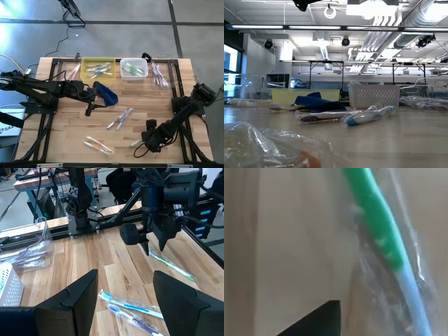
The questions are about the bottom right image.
Operator: What's the depth to the green toothbrush @ 374,220 in cm? Reply in plain English.
Robot: I'd estimate 10.9 centimeters.
Operator: What's the depth to point 267,320 in cm? Reply in plain English.
Robot: I'd estimate 12.3 centimeters.
Operator: What's the depth to point 385,274 in cm? Reply in plain English.
Robot: I'd estimate 11.5 centimeters.
Operator: What's the depth to point 250,258 in cm? Reply in plain English.
Robot: I'd estimate 12.1 centimeters.
Operator: What's the depth to point 386,201 in cm? Reply in plain English.
Robot: I'd estimate 11.0 centimeters.
Operator: What's the depth to point 446,177 in cm? Reply in plain English.
Robot: I'd estimate 10.8 centimeters.
Operator: Distance of the green toothbrush @ 374,220 relative to point 250,258 in cm? Reply in plain English.
Robot: Around 4.9 centimeters, point to point.
